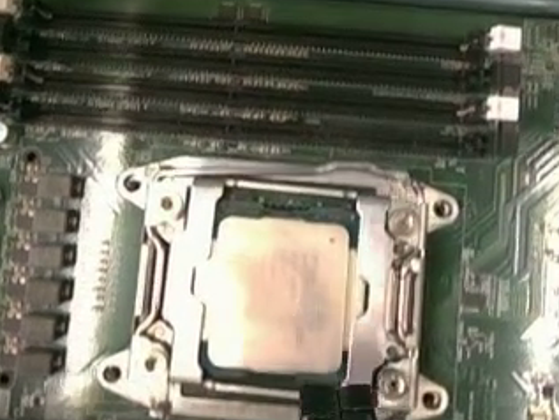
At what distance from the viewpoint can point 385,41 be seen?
0.694 ft

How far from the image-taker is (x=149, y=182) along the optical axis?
0.691 feet

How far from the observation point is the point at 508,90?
0.196 m

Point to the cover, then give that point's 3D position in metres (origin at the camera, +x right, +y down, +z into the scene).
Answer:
(406,285), at (0.037, 0.021, 0.204)

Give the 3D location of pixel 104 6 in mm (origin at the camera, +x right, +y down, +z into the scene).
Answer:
(-54, -64, 215)

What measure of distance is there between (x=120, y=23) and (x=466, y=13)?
107 millimetres

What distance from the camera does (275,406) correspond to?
0.208 meters

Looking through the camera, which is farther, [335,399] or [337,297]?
[337,297]

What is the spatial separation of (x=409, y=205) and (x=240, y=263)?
5.2cm

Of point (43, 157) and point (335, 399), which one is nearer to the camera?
point (335, 399)

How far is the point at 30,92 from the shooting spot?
0.689ft

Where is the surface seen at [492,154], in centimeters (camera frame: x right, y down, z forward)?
(6.1, -1.6, 19.7)

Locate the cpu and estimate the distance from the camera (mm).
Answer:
(279, 285), 203 mm

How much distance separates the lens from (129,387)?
209mm

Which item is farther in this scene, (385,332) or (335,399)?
(385,332)

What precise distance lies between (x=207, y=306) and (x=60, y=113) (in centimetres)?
7.3

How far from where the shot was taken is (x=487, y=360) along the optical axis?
8.25 inches

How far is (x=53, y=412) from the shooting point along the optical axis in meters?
0.211

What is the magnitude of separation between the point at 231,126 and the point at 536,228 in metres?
0.097
